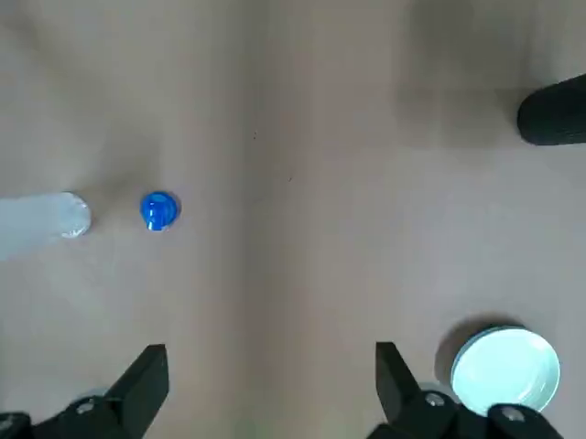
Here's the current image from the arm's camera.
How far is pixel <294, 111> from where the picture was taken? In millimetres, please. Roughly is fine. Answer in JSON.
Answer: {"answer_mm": 620}
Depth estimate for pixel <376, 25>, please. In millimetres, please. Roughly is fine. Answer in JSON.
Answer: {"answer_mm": 595}
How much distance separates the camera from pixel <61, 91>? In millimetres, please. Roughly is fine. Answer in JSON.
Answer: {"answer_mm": 627}
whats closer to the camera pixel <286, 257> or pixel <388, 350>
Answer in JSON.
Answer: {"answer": "pixel <388, 350>"}
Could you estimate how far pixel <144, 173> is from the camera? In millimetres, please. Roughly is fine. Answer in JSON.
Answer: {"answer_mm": 645}
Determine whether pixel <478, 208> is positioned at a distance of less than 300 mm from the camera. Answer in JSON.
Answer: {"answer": false}
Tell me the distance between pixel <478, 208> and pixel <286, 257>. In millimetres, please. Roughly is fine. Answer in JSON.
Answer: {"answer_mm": 360}
